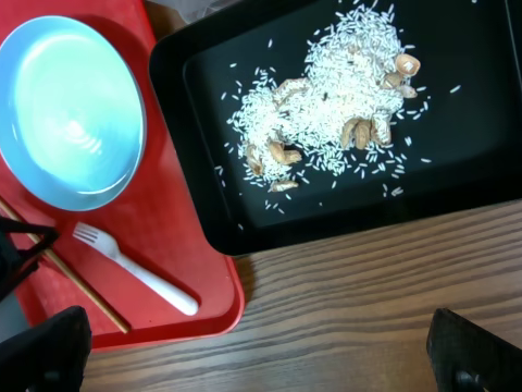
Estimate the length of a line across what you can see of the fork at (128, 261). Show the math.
Real span ~ 16.4 cm
Edge pixels: (77, 225), (197, 310)
Span in the image = sqrt((197 - 77)**2 + (310 - 225)**2) = 147 px
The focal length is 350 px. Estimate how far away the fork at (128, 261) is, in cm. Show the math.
Depth = focal length * real span / span in the image = 350 * 16.4 / 147 = 39.0 cm
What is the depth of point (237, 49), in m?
0.296
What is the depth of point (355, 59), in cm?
26.9
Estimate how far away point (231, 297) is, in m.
0.359
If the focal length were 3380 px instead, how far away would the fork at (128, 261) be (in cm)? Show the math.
Depth = focal length * real span / span in the image = 3380 * 16.4 / 147 = 377.1 cm
